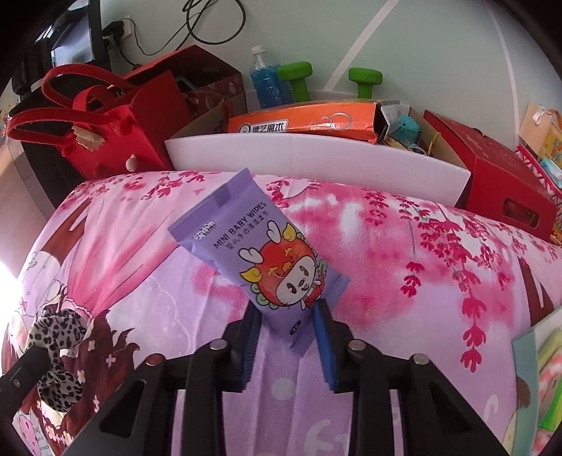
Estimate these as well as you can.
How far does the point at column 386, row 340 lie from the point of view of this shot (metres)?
0.116 metres
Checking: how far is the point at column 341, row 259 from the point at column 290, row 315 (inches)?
2.6 inches
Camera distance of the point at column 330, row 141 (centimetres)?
20.6 centimetres
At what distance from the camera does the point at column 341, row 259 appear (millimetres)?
155 millimetres
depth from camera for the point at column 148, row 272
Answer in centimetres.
15.2 centimetres
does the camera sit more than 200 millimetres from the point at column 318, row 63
yes
